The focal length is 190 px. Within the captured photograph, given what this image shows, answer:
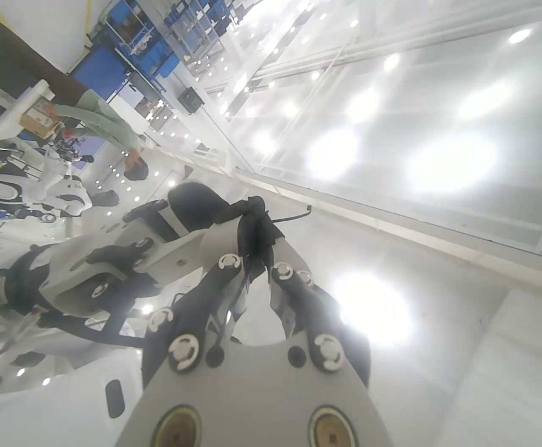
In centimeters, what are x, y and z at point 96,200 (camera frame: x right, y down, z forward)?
(-185.2, -24.1, 213.4)

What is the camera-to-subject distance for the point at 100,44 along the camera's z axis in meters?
4.193

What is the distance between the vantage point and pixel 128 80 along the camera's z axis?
188.28 inches

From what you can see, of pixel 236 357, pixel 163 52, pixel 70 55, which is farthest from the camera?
pixel 163 52

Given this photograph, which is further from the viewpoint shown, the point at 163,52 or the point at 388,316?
the point at 163,52

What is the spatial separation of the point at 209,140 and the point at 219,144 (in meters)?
0.335

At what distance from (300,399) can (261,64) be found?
7653mm

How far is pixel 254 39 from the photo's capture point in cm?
564.3

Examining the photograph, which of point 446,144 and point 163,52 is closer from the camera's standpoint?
point 446,144

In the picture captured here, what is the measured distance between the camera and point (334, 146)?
426.8cm

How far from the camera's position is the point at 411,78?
12.132 feet

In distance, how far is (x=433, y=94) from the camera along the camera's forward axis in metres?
3.416

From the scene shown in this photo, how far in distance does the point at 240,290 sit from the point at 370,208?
13.320ft

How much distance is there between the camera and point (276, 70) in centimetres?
573.8

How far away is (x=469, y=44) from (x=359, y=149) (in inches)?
90.56

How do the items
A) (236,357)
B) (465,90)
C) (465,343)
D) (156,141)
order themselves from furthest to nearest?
(156,141) > (465,90) > (465,343) > (236,357)

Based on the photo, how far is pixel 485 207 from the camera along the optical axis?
9.157 ft

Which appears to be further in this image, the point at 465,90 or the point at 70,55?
the point at 70,55

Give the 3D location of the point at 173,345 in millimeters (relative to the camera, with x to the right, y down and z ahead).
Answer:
(-28, 40, 62)

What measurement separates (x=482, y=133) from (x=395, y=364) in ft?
12.704

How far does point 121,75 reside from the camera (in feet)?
15.213

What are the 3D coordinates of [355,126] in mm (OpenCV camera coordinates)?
(2060, -2081, 4103)

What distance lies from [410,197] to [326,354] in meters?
4.220
